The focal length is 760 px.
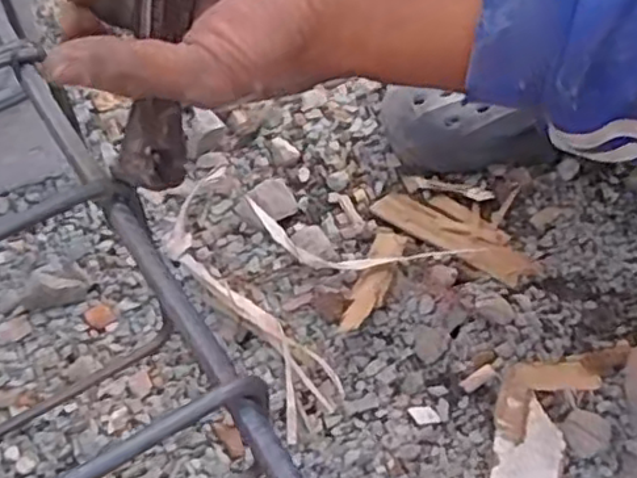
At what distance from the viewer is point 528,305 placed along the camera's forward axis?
53.9 centimetres

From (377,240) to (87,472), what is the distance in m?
0.361

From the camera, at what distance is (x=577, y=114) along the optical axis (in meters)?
0.281

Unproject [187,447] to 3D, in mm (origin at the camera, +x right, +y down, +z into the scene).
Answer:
(-82, 130, 477)

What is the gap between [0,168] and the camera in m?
0.596

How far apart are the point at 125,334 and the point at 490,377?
25.2 cm

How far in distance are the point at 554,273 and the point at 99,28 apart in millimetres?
385

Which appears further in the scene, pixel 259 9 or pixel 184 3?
pixel 184 3

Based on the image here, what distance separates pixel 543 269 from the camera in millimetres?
564

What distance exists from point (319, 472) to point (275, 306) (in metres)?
0.124

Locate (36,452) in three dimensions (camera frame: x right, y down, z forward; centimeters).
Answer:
(-17.6, 13.3, 47.4)

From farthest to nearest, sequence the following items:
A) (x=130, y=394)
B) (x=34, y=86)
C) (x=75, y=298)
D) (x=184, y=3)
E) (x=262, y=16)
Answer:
(x=75, y=298), (x=130, y=394), (x=34, y=86), (x=184, y=3), (x=262, y=16)

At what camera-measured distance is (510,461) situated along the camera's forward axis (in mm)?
458

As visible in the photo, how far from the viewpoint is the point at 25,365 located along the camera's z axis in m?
0.516

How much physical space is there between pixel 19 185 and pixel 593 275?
1.471 feet

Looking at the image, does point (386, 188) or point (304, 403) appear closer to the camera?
point (304, 403)

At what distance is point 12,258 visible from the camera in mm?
575

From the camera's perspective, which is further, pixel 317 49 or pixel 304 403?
pixel 304 403

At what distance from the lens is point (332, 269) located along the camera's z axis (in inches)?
21.64

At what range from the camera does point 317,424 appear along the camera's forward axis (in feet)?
1.610

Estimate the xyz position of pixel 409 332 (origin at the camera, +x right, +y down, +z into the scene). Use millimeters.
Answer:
(63, 65, 531)

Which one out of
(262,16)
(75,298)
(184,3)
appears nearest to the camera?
(262,16)

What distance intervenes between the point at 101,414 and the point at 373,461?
0.580 ft
